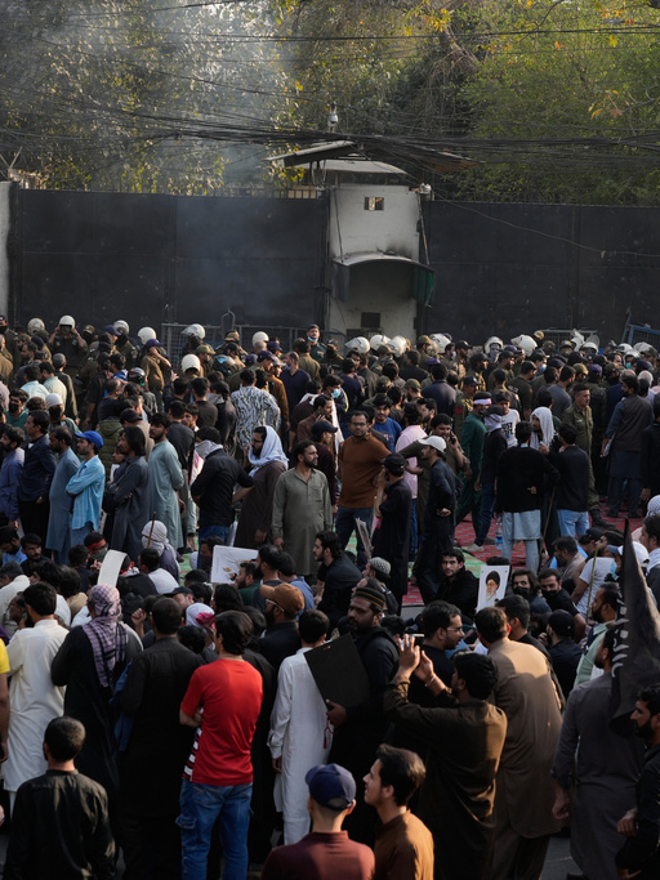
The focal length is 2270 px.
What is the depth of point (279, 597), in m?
12.627
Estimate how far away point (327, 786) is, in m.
8.525
